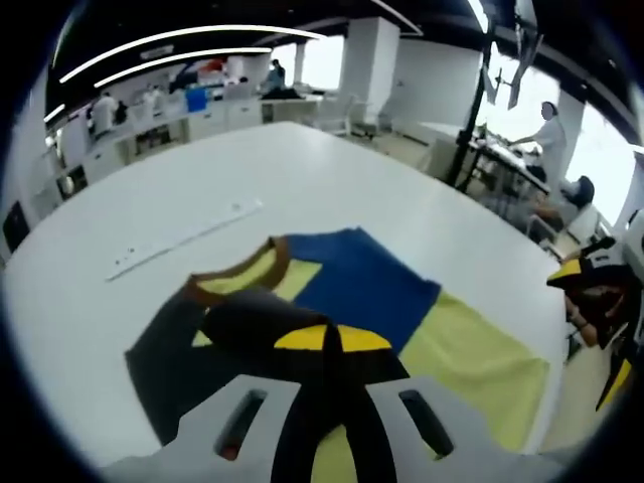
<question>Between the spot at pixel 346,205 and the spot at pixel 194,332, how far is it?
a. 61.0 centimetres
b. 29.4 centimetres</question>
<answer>b</answer>
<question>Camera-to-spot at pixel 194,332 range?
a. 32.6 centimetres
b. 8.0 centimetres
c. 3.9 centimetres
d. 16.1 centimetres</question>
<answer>d</answer>
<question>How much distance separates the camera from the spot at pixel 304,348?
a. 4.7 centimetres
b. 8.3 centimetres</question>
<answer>b</answer>
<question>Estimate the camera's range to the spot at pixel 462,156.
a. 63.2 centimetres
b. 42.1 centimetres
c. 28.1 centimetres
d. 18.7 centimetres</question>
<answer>a</answer>
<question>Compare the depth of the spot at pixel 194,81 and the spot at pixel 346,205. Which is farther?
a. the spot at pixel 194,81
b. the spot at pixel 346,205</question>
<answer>a</answer>
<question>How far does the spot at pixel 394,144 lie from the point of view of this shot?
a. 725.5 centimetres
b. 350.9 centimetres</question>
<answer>b</answer>
